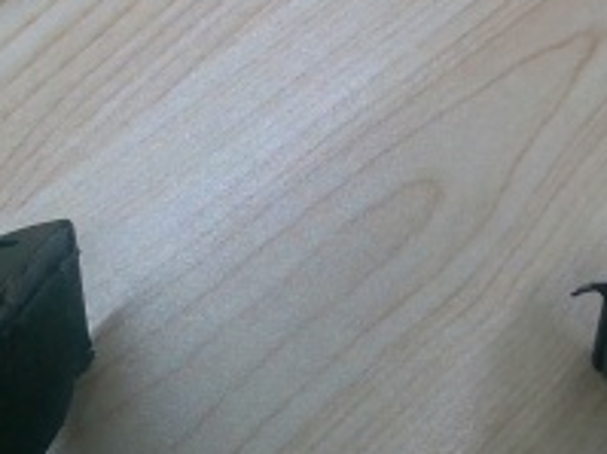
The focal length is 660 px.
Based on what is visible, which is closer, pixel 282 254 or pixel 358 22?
pixel 282 254

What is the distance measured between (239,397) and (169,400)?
1.0 centimetres

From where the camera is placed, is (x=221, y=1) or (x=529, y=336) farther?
(x=221, y=1)

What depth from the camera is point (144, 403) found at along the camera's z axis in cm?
9.6

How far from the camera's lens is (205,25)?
0.132 meters

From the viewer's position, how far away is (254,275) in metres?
0.106

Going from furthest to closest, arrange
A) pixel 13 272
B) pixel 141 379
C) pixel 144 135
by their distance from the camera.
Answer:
pixel 144 135
pixel 141 379
pixel 13 272

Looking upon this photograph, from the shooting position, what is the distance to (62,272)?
8.3 cm

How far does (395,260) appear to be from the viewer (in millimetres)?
108

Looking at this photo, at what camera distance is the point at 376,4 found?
0.136 meters

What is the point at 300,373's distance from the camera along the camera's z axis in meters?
0.099

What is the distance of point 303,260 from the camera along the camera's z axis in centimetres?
10.8

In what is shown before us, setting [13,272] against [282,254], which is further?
[282,254]

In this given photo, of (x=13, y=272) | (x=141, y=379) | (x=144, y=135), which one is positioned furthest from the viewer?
(x=144, y=135)

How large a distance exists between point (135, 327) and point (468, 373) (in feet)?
0.169

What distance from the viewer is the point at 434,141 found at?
12.0cm

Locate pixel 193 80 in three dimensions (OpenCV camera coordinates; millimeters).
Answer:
(-21, -27, 126)

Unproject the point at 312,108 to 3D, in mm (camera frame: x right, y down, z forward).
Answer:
(2, -22, 123)

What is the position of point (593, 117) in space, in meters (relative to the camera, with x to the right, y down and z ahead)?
(0.053, -0.020, 0.123)

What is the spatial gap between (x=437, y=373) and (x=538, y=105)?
0.184ft

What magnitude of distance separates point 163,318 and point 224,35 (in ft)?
0.195
